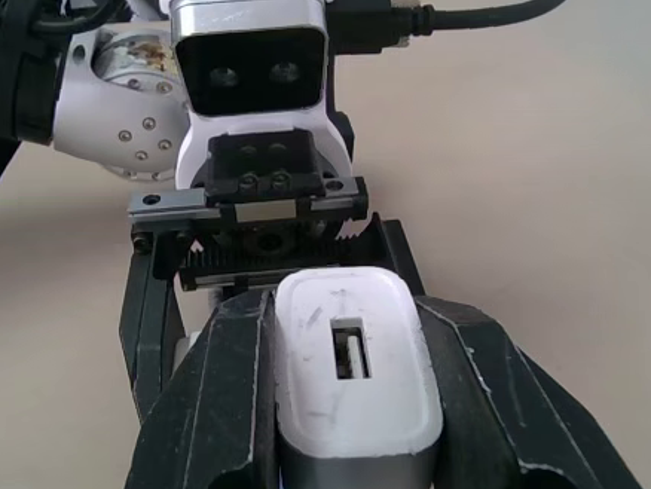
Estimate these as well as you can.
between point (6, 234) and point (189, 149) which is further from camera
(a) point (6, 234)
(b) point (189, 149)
a

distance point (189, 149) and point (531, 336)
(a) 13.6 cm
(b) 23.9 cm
a

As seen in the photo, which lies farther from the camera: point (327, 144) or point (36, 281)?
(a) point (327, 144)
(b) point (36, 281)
b

